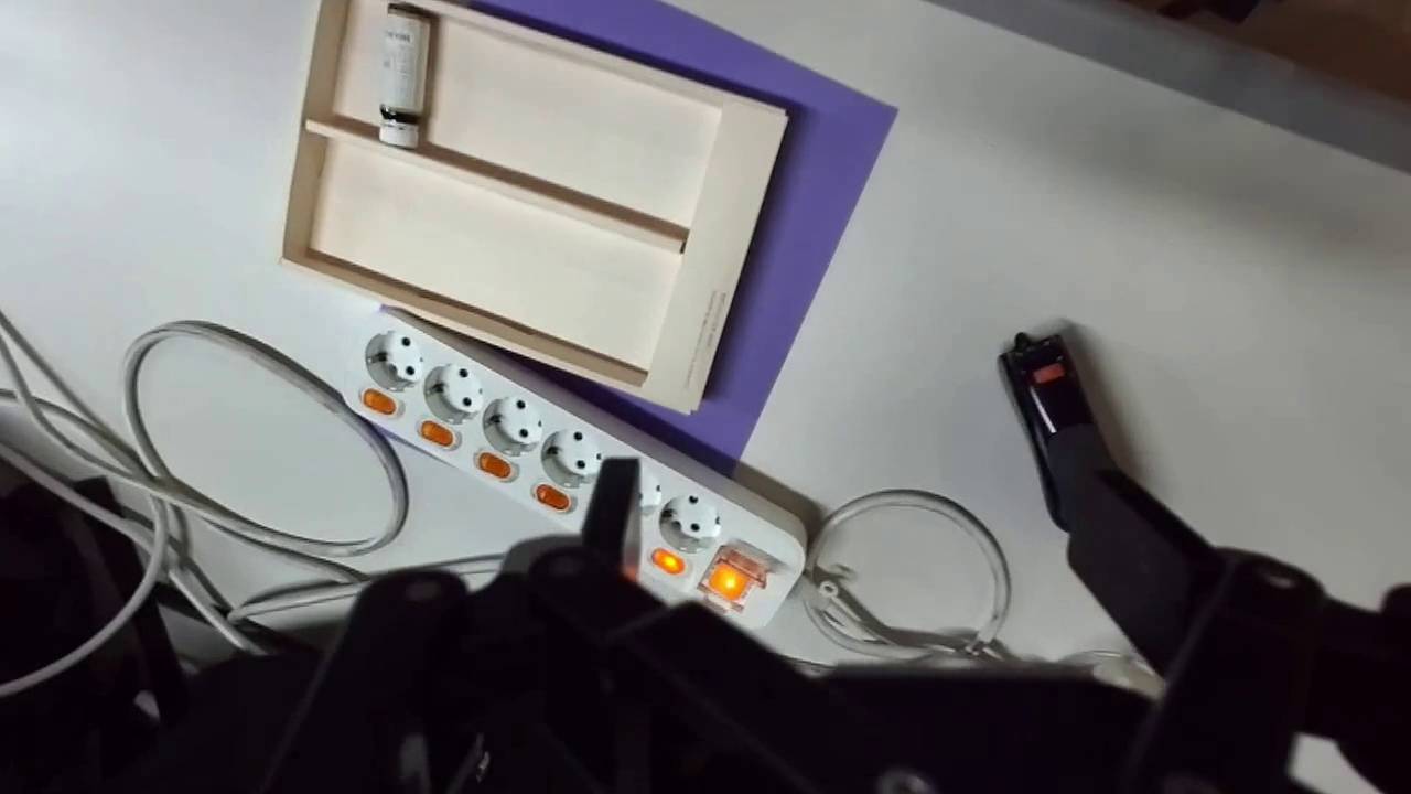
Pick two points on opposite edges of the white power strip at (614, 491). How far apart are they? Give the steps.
Physical span ≈ 31.0 cm
Edges: (358, 344), (788, 591)
Span in pixels = √((788 − 358)² + (591 − 344)²) = 496 px
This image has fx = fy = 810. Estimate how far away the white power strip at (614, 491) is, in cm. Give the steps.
Depth = focal length × physical span ÷ span in pixels = 810 × 31.0 ÷ 496 = 50.6 cm
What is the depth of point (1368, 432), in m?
0.472
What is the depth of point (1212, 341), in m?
0.471
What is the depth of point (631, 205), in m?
0.493
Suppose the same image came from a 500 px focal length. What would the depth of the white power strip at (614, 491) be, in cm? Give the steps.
Depth = focal length × physical span ÷ span in pixels = 500 × 31.0 ÷ 496 = 31.2 cm
